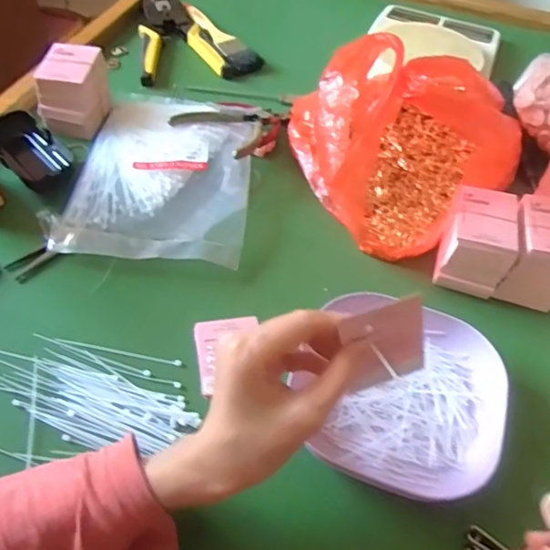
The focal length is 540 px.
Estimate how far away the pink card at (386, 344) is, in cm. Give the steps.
Edges: (341, 341), (422, 313)
Real span ≈ 4.8 cm
Span in pixels = √((422 - 341)² + (341 - 313)²) = 86 px
Distance from the camera = focal length × real span / span in pixels = 540 × 4.8 / 86 = 30.1 cm
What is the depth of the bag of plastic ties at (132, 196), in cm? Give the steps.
Edges: (37, 215), (246, 215)
Real span ≈ 20.3 cm
Span in pixels = 246 - 37 = 209 px
Distance from the camera = focal length × real span / span in pixels = 540 × 20.3 / 209 = 52.4 cm
